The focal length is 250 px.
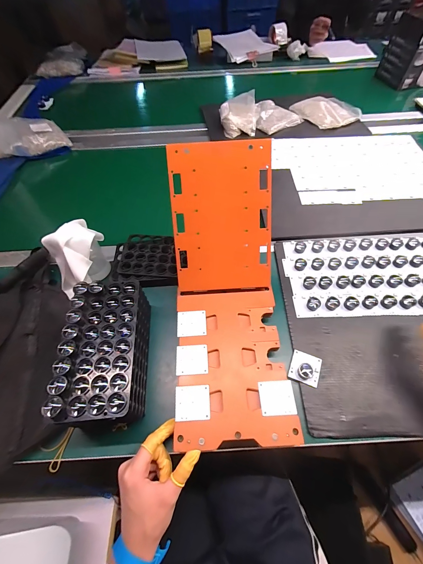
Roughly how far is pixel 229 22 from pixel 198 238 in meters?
2.272

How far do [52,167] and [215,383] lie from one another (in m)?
0.821

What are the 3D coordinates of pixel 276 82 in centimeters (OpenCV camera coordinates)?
(30.0, -92.2, 115.6)

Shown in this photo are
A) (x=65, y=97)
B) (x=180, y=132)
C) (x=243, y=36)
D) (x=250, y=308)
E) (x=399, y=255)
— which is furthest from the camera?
(x=243, y=36)

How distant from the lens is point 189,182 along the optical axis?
39.1cm

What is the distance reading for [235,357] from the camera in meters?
0.385

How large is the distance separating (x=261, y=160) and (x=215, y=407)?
370mm

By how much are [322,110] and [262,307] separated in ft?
2.360

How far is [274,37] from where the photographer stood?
3.796ft

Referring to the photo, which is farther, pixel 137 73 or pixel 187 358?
pixel 137 73

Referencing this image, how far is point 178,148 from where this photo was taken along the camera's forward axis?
1.233 ft

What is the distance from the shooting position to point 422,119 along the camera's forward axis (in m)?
0.790

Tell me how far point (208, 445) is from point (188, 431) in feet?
0.102

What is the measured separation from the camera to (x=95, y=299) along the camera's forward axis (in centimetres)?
38.6

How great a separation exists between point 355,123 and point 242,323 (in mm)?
776

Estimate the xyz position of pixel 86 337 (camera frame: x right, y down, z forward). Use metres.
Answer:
(-0.176, 0.078, 0.351)

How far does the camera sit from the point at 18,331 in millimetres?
417

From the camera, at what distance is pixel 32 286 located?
46.0 cm

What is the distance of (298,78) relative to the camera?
1172 millimetres

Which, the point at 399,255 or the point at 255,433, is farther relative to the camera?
the point at 399,255

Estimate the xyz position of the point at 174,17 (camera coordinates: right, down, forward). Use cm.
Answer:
(-26.5, -188.4, 178.2)

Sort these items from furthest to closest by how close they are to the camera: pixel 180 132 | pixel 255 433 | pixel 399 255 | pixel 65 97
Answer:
1. pixel 65 97
2. pixel 180 132
3. pixel 399 255
4. pixel 255 433

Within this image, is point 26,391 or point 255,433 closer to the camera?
point 255,433
